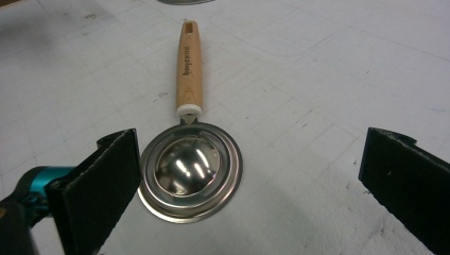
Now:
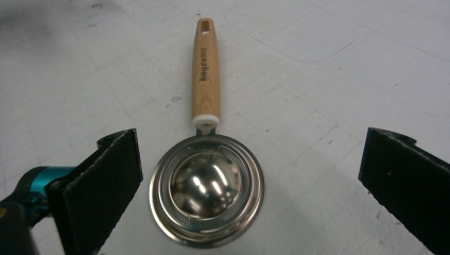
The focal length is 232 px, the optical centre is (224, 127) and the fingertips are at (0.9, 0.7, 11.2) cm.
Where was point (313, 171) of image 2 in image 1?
[288, 151]
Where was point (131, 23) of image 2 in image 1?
[122, 30]
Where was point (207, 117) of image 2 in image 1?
[189, 106]
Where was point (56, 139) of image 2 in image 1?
[51, 135]
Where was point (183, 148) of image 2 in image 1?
[167, 135]
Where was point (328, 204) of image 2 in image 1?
[302, 178]
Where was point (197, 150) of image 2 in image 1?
[180, 136]
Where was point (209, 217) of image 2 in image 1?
[191, 194]
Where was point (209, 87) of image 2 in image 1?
[192, 80]
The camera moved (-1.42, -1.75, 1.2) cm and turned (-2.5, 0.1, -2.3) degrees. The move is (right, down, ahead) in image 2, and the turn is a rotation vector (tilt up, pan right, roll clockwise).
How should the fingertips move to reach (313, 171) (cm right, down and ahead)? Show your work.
Match in image 1: (288, 151)
Lens distortion: small
With the camera's turn undone = (288, 151) rotated by (2.5, -0.1, 2.3) degrees = (287, 143)
Disparity in y = 143 − 171 = -28 px
Pixels from centre = 143 − 127 = 16 px
Depth = (focal length × move down − pixels from centre × move ahead) / disparity = (232 × (-1.75) − 16 × 1.2) / (-28) = (-406 − 19.2) / (-28) = -425.2 / (-28) = 15.2 cm
Right of the camera = (x − centre x) × depth / focal length = (313 − 224) × 15.2 / 232 = 5.8 cm
Down from the camera = (y − centre y) × depth / focal length = (171 − 127) × 15.2 / 232 = 2.9 cm
Offset = (right, down, depth) − fingertips = (5.8, 2.9, 15.2) − (0.9, 0.7, 11.2) = (4.9, 2.2, 4.0) cm
If I closed now, would that point be between the fingertips? no
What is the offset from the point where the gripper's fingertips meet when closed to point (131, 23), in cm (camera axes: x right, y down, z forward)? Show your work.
Match in image 1: (122, 30)
Lens distortion: small
With the camera's turn undone = (122, 30) rotated by (2.5, -0.1, 2.3) degrees = (124, 14)
Disparity in y = 14 − 23 = -9 px, too small to triangulate
Depth ≈ 28.8 cm
Right of the camera ≈ -11.8 cm
Down from the camera ≈ -13.0 cm
Offset = (right, down, depth) − fingertips = (-11.8, -13.0, 28.8) − (0.9, 0.7, 11.2) = (-12.7, -13.7, 17.6) cm
If I closed now, would that point be between the fingertips? no
